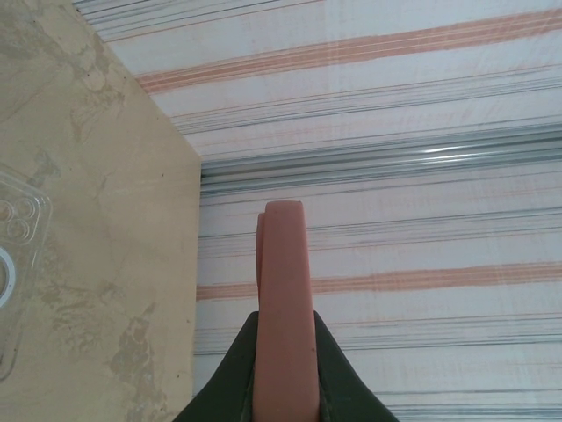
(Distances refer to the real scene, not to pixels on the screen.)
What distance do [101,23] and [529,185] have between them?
784mm

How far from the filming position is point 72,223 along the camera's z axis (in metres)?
0.35

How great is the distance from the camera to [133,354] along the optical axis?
0.43 meters

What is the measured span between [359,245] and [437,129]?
0.27 m

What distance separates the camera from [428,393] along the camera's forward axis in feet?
1.95

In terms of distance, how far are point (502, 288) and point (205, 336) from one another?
57.3 centimetres

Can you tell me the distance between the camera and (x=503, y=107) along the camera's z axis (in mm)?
595

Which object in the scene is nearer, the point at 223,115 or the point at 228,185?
the point at 223,115

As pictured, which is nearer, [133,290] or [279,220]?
[279,220]

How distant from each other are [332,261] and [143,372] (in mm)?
391

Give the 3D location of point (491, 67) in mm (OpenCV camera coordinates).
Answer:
(317, -209, 501)

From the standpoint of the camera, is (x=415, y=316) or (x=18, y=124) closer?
(x=18, y=124)

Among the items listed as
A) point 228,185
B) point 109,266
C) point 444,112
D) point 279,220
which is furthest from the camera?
point 228,185

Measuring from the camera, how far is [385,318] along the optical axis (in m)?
0.64

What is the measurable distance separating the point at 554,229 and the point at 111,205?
0.77 meters

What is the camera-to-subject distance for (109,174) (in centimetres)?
41.6

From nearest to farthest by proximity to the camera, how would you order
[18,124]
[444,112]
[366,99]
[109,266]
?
1. [18,124]
2. [109,266]
3. [366,99]
4. [444,112]

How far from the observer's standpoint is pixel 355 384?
63mm

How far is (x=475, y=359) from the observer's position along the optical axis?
0.60 m

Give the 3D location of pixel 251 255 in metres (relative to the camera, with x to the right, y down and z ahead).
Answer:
(-0.054, 0.097, 0.716)

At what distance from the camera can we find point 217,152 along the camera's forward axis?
28.09 inches

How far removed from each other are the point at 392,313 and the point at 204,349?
1.225 feet

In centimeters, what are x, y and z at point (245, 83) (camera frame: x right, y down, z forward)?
(-4.9, -19.0, 52.1)
